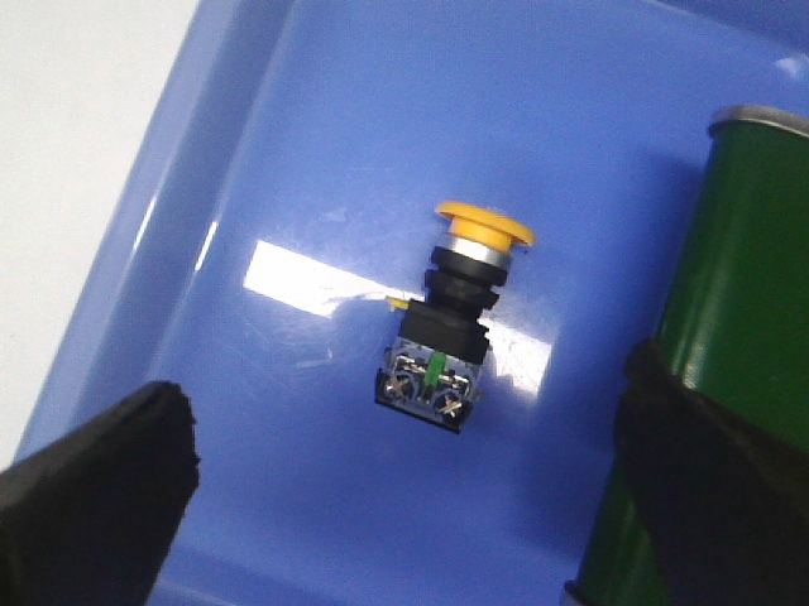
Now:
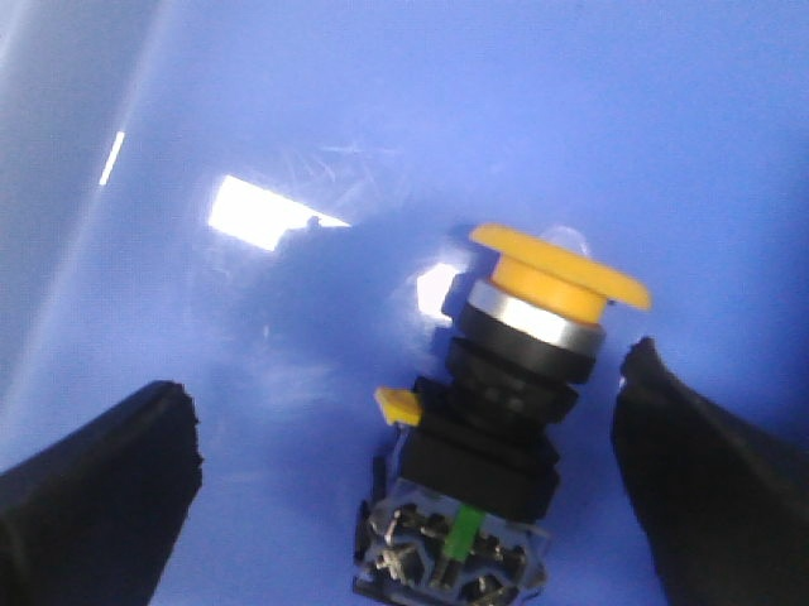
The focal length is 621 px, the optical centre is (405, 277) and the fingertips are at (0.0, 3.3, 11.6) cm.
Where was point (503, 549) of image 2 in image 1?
[458, 377]
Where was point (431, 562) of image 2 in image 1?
[418, 386]
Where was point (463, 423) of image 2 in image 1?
[433, 307]
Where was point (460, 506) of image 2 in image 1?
[433, 352]
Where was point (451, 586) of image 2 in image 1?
[429, 400]
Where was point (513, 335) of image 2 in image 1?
[459, 257]
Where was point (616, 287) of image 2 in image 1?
[515, 228]
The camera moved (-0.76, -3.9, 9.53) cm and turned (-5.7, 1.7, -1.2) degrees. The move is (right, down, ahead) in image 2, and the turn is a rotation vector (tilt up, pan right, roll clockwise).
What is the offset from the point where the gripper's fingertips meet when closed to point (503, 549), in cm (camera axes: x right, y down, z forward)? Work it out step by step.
In image 1: (458, 377)
Lens distortion: small
Corrected for the turn = (458, 377) rotated by (5.7, -1.7, 1.2) degrees = (438, 315)
Parallax in y = 315 − 549 = -234 px
Pixels from centre = 315 − 277 = 38 px
Depth = (focal length × move down − pixels from centre × move ahead) / parallax = (621 × (-3.9) − 38 × 9.53) / (-234) = (-2421.9 − 362.14) / (-234) = -2784.04 / (-234) = 11.9 cm
Right of the camera = (x − centre x) × depth / focal length = (503 − 405) × 11.9 / 621 = 1.9 cm
Down from the camera = (y − centre y) × depth / focal length = (549 − 277) × 11.9 / 621 = 5.2 cm
Offset = (right, down, depth) − fingertips = (1.9, 5.2, 11.9) − (0.0, 3.3, 11.6) = (1.9, 1.9, 0.3) cm
Between the fingers? maybe
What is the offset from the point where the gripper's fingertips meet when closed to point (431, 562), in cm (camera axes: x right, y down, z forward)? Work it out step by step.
In image 1: (418, 386)
Lens distortion: small
Corrected for the turn = (418, 386) rotated by (5.7, -1.7, 1.2) degrees = (398, 323)
Parallax in y = 323 − 562 = -239 px
Pixels from centre = 323 − 277 = 46 px
Depth = (focal length × move down − pixels from centre × move ahead) / parallax = (621 × (-3.9) − 46 × 9.53) / (-239) = (-2421.9 − 438.38) / (-239) = -2860.28 / (-239) = 12.0 cm
Right of the camera = (x − centre x) × depth / focal length = (431 − 405) × 12.0 / 621 = 0.5 cm
Down from the camera = (y − centre y) × depth / focal length = (562 − 277) × 12.0 / 621 = 5.5 cm
Offset = (right, down, depth) − fingertips = (0.5, 5.5, 12.0) − (0.0, 3.3, 11.6) = (0.5, 2.2, 0.4) cm
Between the fingers? no
